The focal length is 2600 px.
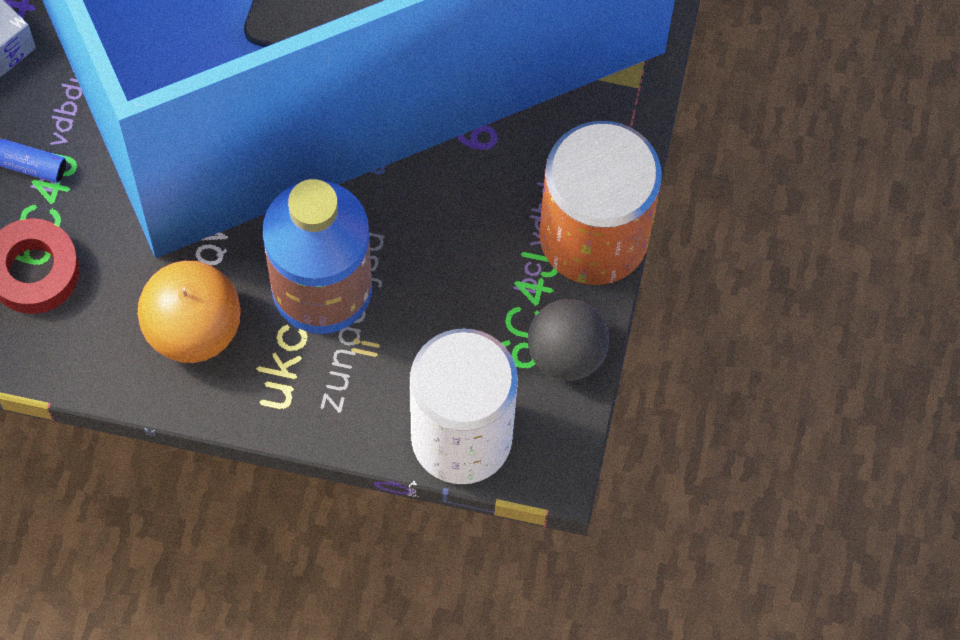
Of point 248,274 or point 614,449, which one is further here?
point 614,449

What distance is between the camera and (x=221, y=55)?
1.797m

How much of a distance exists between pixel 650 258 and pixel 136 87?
77.8 centimetres

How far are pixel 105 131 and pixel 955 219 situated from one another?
102.8cm

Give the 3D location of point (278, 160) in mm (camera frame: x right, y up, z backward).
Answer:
(-131, 104, -1690)

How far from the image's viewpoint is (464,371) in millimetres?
1593

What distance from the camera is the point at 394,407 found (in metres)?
1.713

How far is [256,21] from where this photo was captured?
5.897ft

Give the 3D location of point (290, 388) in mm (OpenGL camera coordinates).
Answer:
(-125, -45, -1716)

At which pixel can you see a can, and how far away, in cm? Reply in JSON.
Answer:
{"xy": [462, 405], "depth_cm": 158.6}

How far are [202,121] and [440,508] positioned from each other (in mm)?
834

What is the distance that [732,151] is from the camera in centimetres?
248.9

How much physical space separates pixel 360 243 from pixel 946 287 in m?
0.955

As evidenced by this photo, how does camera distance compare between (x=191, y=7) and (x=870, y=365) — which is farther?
(x=870, y=365)

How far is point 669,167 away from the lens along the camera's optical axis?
2.482 meters

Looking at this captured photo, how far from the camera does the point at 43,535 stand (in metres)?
2.345

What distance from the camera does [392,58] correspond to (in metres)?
1.626

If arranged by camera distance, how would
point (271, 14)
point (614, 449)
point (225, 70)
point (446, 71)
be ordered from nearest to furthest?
point (225, 70), point (446, 71), point (271, 14), point (614, 449)
